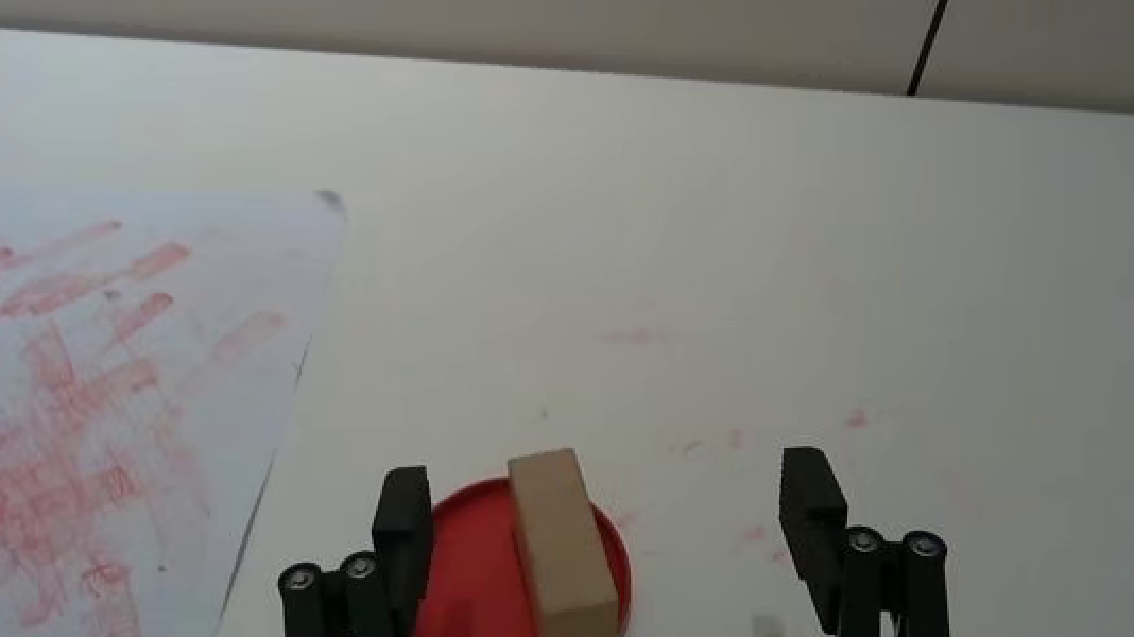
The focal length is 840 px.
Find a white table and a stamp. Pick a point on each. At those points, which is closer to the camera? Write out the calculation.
White table: at (863, 247), depth ≈ 34.6 cm
Stamp: at (559, 555), depth ≈ 20.2 cm
Compare the depths: 20.2 < 34.6
Answer: stamp
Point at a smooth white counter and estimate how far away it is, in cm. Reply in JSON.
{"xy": [926, 270], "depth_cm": 33.6}
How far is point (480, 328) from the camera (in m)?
0.309
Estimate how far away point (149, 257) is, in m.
0.326
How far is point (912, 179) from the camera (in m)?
0.378
